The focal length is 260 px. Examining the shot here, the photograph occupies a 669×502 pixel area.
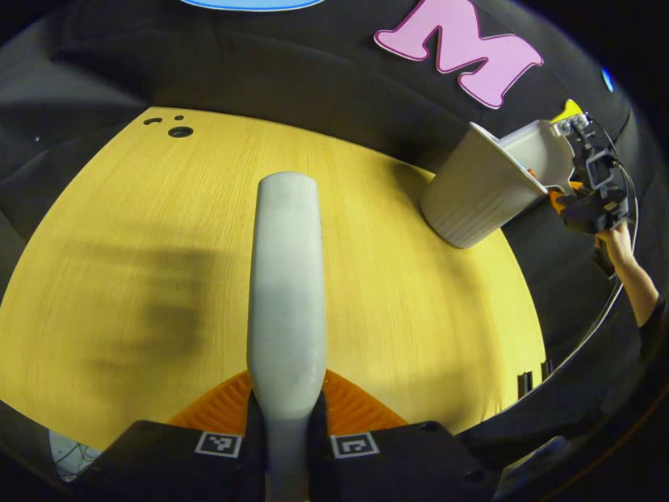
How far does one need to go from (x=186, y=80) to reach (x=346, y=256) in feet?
1.867

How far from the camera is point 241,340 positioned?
0.254 metres

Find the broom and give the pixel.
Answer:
(286,281)

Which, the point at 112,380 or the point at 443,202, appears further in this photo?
the point at 443,202

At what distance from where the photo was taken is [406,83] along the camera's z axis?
0.459m

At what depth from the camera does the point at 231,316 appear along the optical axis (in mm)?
266

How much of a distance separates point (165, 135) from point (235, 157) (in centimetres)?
17.7

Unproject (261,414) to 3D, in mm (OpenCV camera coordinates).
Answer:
(-28, 83, 90)

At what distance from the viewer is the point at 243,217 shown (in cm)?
35.7

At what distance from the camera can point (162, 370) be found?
0.640 ft

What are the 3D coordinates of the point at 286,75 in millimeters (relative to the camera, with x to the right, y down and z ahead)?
(-79, -434, 433)

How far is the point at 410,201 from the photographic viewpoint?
0.578 meters

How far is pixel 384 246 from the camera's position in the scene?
44.5 cm

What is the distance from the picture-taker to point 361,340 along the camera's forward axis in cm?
31.7

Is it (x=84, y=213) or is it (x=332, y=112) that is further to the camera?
(x=332, y=112)

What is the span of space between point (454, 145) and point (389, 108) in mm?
241

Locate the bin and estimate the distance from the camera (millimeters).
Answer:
[478,192], 437 millimeters

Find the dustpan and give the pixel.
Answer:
(546, 156)

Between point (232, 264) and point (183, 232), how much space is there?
8.7cm
